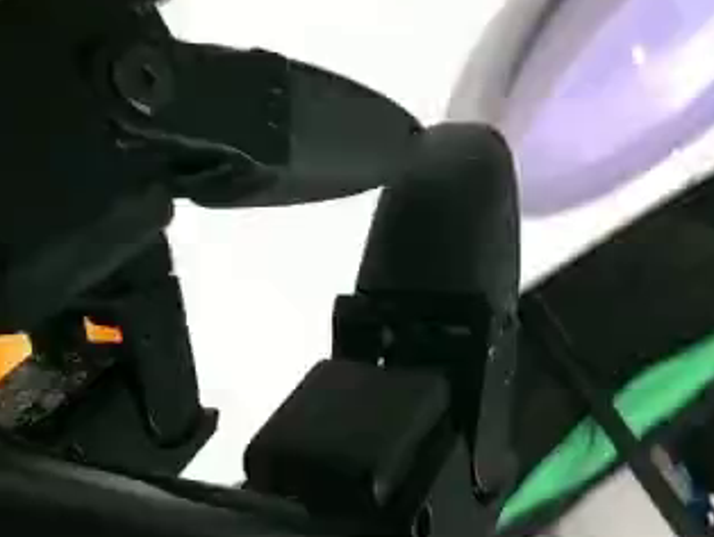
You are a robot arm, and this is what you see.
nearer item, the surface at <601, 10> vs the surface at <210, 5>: the surface at <210, 5>
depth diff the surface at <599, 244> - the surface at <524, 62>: 65.1 cm
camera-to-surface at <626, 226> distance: 96.1 cm
